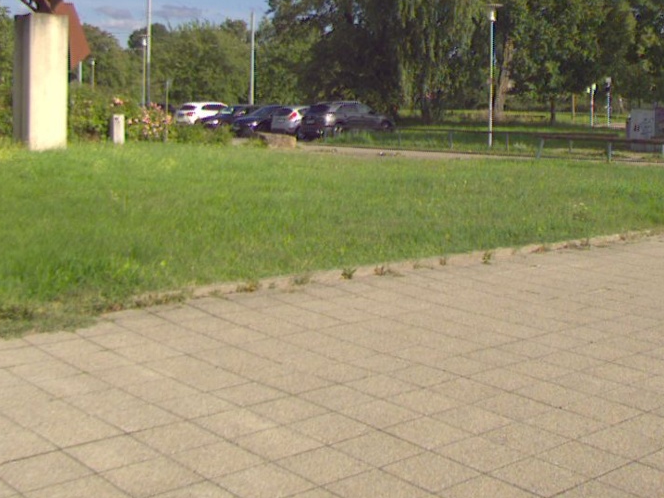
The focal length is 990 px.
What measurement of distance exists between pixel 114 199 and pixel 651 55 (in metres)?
49.9

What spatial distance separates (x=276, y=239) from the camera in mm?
8513

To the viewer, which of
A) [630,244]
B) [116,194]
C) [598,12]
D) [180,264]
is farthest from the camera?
[598,12]

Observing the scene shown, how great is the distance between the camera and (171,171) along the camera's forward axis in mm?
13549

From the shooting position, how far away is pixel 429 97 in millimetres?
48440

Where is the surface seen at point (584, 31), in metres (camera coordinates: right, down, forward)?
(11.62, -9.54, 44.51)

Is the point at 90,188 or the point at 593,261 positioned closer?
the point at 593,261

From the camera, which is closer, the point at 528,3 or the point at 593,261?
the point at 593,261

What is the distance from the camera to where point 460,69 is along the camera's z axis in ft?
154

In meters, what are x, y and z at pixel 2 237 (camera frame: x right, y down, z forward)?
(-2.60, -0.10, 7.96)

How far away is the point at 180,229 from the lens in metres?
8.53

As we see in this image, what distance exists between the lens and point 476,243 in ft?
28.9

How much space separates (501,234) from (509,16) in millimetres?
40213

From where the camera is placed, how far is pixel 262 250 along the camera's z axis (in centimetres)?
782

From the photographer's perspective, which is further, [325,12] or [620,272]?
[325,12]

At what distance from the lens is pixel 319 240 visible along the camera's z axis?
8273mm

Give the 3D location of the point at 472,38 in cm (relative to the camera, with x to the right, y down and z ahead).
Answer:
(690, -984, 4754)

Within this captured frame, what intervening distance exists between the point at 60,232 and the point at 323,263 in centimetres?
219

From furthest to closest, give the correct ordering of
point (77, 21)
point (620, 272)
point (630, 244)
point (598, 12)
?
1. point (598, 12)
2. point (77, 21)
3. point (630, 244)
4. point (620, 272)

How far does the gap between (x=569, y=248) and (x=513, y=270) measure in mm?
1364

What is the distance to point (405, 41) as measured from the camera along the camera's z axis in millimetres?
46986

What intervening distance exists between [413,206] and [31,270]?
5042 millimetres

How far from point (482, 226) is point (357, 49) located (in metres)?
41.1
